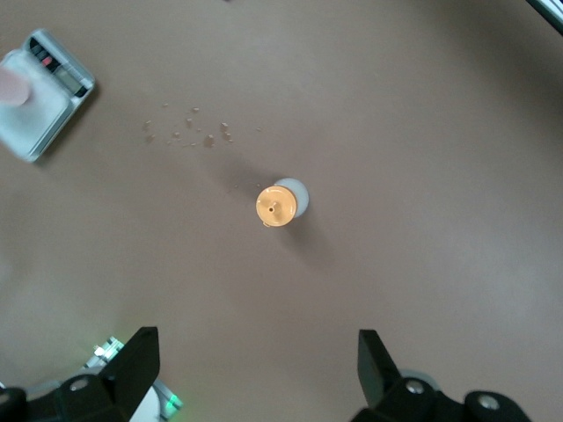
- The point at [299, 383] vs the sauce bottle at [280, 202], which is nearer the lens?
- Pretty sure it's the sauce bottle at [280, 202].
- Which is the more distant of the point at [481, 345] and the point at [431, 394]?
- The more distant is the point at [481, 345].
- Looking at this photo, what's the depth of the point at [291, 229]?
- I'd estimate 60.7 centimeters.
